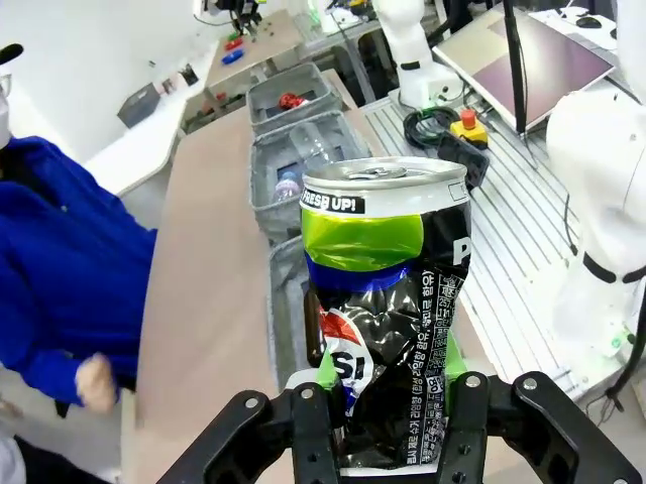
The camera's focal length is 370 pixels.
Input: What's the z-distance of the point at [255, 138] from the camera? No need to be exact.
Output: Around 32 inches
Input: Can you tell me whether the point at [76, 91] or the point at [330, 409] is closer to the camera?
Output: The point at [330, 409]
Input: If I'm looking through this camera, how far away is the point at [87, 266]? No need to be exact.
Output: Around 25 inches
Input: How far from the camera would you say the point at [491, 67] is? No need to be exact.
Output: Around 35 inches
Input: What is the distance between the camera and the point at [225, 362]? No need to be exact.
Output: Around 22 inches
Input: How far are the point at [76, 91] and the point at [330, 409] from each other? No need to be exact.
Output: Around 114 inches
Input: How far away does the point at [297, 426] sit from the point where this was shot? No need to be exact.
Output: Around 4 inches
